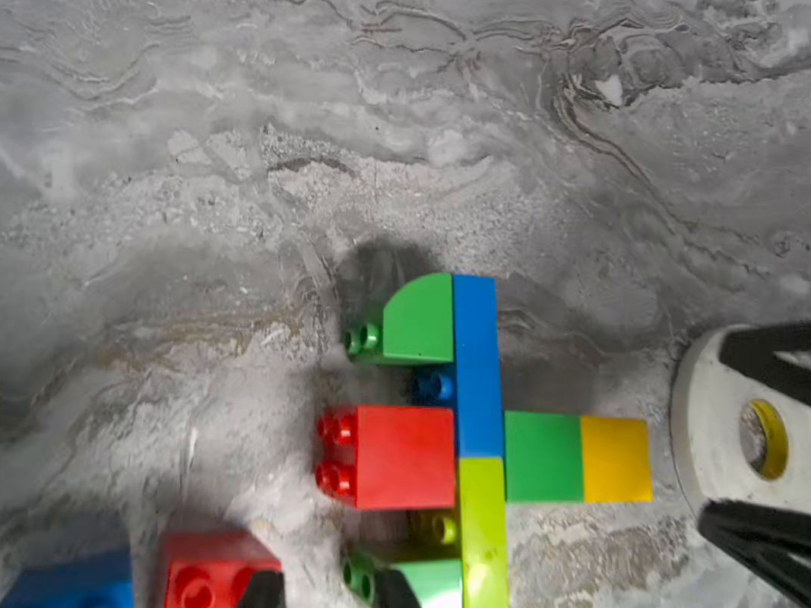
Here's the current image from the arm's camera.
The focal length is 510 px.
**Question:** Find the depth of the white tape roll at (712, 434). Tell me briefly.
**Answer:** Depth: 26.8 centimetres.

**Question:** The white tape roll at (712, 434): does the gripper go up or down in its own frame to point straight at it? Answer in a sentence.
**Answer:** Move the gripper down.

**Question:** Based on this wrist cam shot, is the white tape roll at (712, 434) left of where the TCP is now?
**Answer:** no

